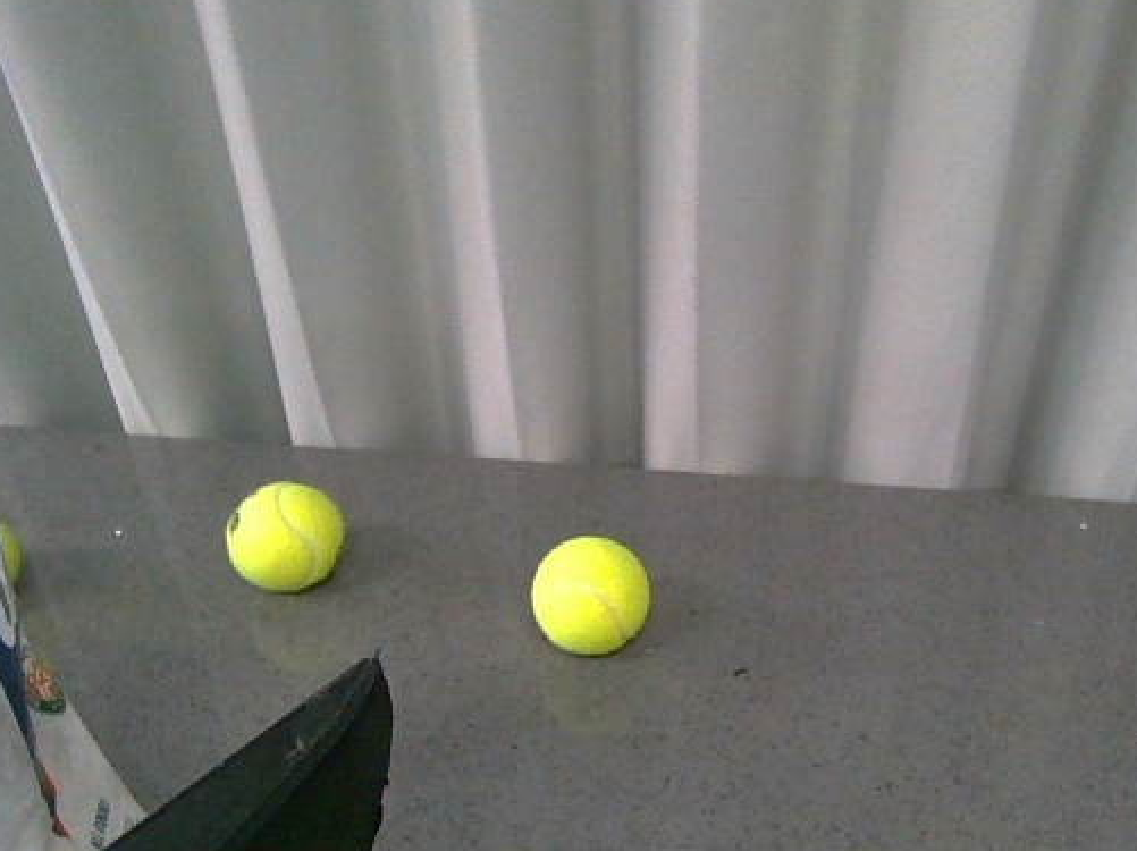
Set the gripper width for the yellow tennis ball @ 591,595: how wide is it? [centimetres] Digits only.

6.5

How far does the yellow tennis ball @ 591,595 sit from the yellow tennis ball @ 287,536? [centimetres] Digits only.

19.6

